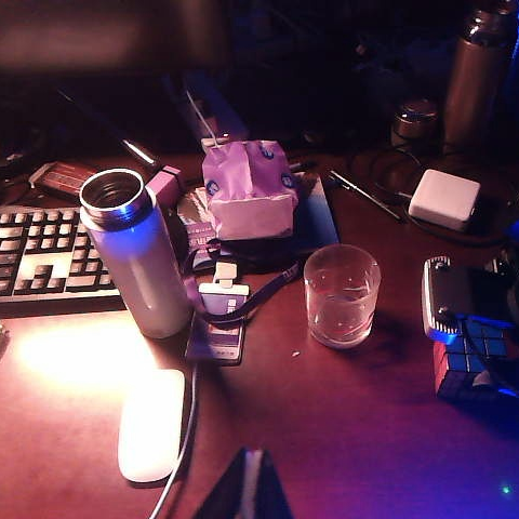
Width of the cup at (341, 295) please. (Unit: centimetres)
It measures about 7.4 centimetres.
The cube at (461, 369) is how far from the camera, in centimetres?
It's roughly 45.4 centimetres from the lens.
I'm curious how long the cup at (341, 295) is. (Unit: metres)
Maybe 0.117 metres.
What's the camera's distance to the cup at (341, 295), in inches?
Depth: 21.0 inches.
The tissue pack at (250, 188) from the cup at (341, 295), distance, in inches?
Approximately 6.7 inches.
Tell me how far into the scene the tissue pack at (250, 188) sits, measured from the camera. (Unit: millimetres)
Maybe 586 millimetres.
